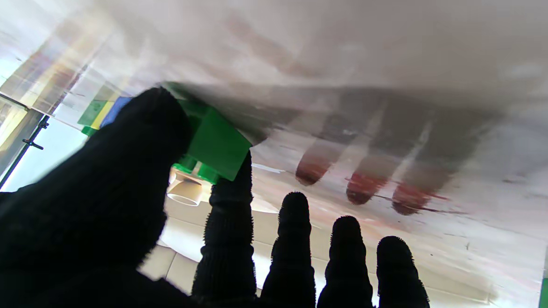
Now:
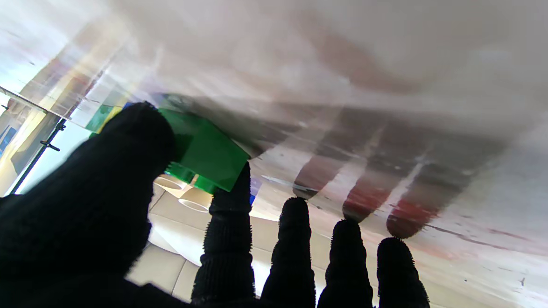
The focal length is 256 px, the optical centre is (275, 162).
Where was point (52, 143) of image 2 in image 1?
[35, 141]
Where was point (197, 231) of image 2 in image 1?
[188, 225]
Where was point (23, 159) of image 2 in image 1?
[5, 158]
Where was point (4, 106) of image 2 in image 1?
out of view
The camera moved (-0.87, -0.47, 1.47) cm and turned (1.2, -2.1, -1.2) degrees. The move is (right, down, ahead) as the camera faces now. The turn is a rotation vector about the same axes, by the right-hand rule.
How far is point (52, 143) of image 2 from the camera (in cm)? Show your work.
Same point in image 1: (35, 141)
Lens distortion: small
Corrected for the turn = (35, 141) rotated by (-1.2, 2.1, 1.2) degrees = (53, 142)
Parallax in x = 53 - 52 = 1 px, too small to triangulate
Depth ≈ 157.9 cm
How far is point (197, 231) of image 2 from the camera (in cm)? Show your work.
Same point in image 1: (188, 225)
Lens distortion: small
Corrected for the turn = (188, 225) rotated by (-1.2, 2.1, 1.2) degrees = (197, 228)
Parallax in y = 228 - 231 = -3 px, too small to triangulate
Depth ≈ 56.6 cm
